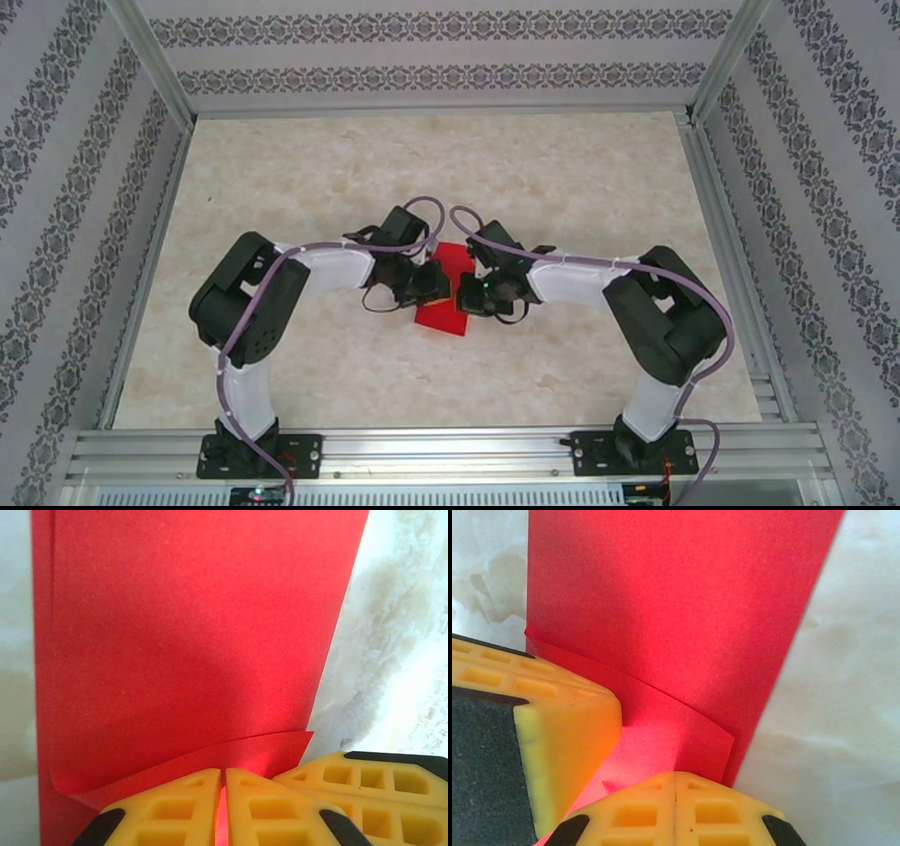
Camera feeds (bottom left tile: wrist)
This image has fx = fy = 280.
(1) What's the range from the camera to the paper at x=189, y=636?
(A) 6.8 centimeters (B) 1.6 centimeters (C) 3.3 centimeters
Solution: A
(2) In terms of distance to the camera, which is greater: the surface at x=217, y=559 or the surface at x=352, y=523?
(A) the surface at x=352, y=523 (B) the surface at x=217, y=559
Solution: A
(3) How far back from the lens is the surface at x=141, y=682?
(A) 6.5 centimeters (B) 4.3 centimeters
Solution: A
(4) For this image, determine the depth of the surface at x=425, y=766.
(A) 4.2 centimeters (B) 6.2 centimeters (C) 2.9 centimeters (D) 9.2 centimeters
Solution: D
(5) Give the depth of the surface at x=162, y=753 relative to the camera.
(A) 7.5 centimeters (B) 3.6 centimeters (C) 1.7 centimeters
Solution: A
